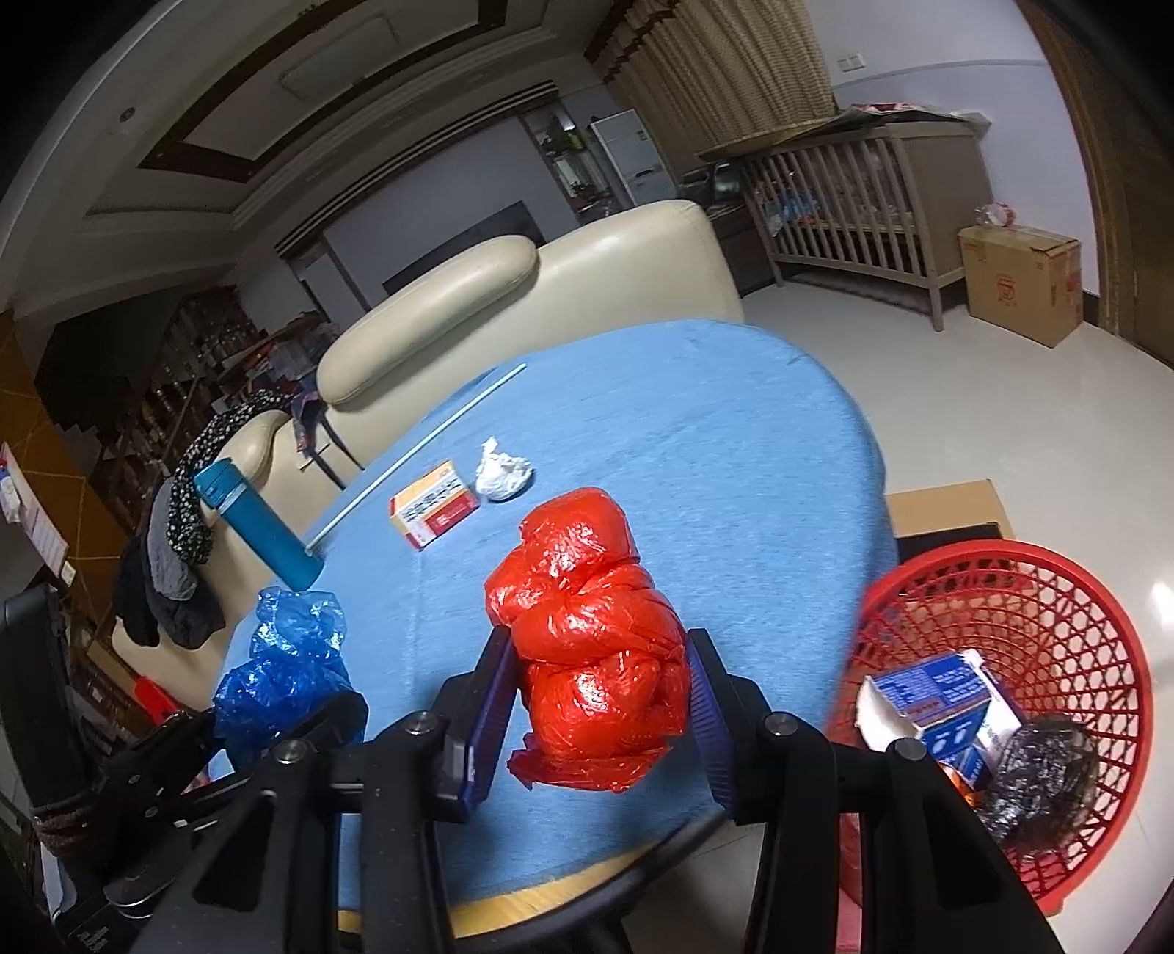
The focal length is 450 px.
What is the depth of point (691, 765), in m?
0.177
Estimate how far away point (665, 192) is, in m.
3.646
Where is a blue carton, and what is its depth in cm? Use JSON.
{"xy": [939, 697], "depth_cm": 20.5}
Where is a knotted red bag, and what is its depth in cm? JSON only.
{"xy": [596, 637], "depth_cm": 9.9}
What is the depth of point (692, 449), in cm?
35.6
